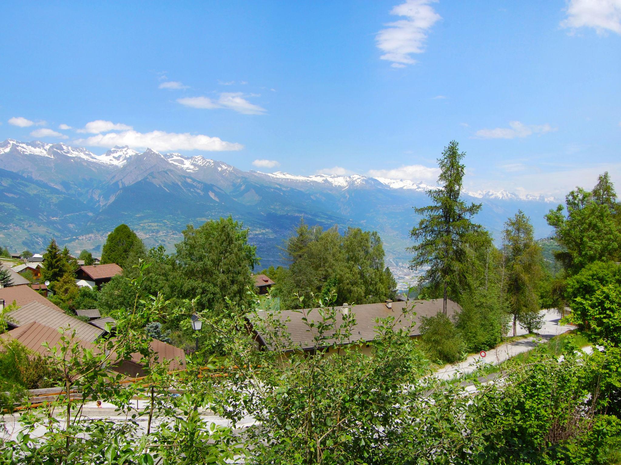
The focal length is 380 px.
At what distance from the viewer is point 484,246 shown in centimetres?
3372

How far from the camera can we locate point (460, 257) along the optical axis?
78.0ft

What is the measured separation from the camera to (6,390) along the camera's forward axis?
5727 millimetres

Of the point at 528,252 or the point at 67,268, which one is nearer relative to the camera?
the point at 528,252

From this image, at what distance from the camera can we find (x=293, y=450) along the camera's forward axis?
4.20 meters

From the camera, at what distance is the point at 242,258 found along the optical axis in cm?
3209

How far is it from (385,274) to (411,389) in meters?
42.4

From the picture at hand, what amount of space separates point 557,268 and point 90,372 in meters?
71.0

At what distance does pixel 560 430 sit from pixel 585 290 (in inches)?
711

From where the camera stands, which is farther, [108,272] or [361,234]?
[108,272]

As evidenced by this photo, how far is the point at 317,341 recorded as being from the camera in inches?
202

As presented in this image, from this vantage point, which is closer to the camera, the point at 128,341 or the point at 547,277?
the point at 128,341

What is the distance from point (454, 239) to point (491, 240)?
40.5 ft

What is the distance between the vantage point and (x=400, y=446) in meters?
4.63

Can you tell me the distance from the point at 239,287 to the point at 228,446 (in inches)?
1099

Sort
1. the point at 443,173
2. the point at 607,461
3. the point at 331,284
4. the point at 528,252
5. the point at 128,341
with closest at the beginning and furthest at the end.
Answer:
the point at 128,341, the point at 607,461, the point at 443,173, the point at 528,252, the point at 331,284

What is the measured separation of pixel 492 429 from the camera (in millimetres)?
5172

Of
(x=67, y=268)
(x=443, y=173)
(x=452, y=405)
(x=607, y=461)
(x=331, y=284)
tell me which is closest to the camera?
(x=452, y=405)

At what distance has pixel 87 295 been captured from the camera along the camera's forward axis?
46250 millimetres

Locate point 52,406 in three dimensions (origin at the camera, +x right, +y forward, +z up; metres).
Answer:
(-2.57, 3.76, -1.74)

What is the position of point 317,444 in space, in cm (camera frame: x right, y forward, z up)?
(7, 411, -231)

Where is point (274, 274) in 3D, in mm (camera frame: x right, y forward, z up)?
(-6851, 72000, -8065)

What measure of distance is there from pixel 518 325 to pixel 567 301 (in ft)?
32.3
